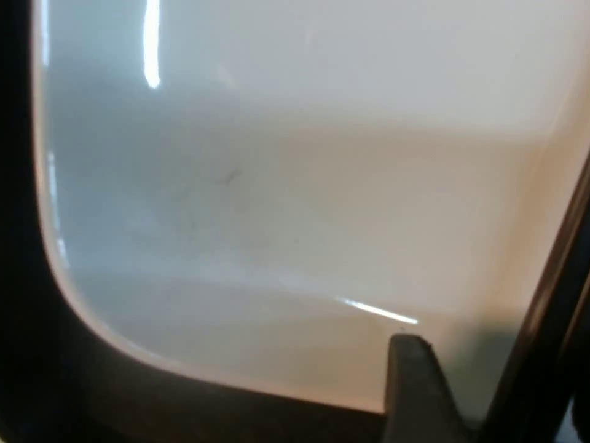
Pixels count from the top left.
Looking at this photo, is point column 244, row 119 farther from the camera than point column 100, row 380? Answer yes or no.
No.
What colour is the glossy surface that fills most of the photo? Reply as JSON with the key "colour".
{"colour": "white"}
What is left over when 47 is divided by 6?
A remainder of 5
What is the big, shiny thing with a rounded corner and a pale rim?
It looks like a smooth, glossy tray or basin, though only part of it is in view.
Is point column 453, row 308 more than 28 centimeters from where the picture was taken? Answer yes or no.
No.
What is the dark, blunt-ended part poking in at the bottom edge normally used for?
It looks like a finger of the gripper, which is used for grasping and holding things.
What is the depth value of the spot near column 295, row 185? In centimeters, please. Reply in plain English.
From where the picture was taken, the spot near column 295, row 185 is about 11.3 centimeters away.
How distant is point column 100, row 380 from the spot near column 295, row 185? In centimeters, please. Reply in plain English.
The spot near column 295, row 185 and point column 100, row 380 sit about 6.7 centimeters from each other.
